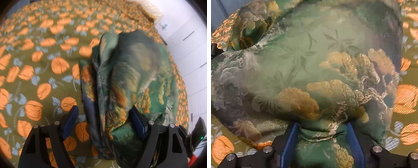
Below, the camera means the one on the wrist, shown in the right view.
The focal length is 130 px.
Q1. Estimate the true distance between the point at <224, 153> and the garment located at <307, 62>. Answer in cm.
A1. 18.1 centimeters

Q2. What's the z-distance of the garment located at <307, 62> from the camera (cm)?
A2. 10.5 centimeters

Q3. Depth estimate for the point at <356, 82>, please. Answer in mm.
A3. 99 millimeters

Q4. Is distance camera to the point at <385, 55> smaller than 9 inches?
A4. Yes

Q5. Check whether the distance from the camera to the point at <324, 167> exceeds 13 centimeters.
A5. No

